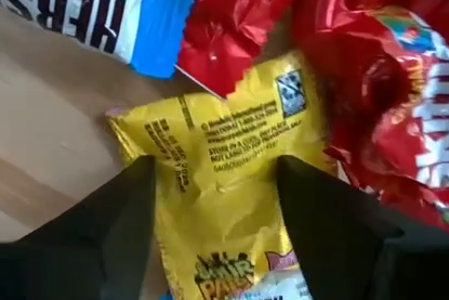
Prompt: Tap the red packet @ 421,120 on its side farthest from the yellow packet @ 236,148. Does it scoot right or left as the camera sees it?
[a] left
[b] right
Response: a

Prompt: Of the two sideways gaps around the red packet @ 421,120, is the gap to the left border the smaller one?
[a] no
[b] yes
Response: a

